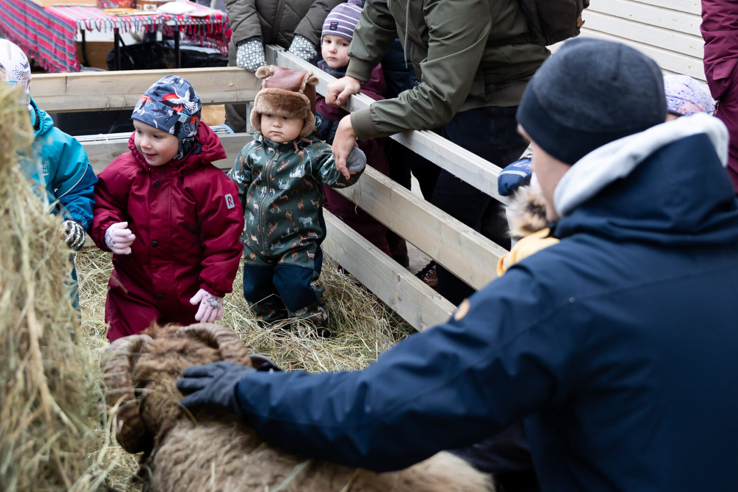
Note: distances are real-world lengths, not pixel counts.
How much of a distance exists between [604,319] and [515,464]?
0.66 m

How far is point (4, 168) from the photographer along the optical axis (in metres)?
1.61

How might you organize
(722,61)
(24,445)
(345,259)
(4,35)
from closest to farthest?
(24,445) → (722,61) → (345,259) → (4,35)

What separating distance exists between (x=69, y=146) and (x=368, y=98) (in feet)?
4.49

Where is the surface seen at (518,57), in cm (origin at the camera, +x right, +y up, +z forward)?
(61, 76, 382)

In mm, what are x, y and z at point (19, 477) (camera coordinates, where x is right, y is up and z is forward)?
(-582, -384, 1596)

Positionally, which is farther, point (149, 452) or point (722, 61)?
point (722, 61)

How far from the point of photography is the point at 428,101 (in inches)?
146

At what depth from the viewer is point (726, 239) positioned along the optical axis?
168cm

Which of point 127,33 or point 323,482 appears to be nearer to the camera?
point 323,482

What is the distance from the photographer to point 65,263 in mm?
2037

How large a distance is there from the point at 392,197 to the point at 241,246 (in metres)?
0.67

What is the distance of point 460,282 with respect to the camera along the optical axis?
4070mm

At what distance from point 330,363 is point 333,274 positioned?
837 mm

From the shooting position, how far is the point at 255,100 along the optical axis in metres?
4.21

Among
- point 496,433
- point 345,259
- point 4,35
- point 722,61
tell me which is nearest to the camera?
point 496,433

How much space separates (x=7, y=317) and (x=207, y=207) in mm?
2229

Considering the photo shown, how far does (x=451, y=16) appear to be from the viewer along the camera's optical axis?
3.59 meters

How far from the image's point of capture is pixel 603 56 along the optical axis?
1.78 meters

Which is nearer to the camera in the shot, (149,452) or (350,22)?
(149,452)

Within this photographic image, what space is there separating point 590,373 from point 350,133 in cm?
238

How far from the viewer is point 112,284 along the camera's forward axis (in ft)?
12.6

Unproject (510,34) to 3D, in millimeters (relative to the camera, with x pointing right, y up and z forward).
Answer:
(566, 846, 3780)
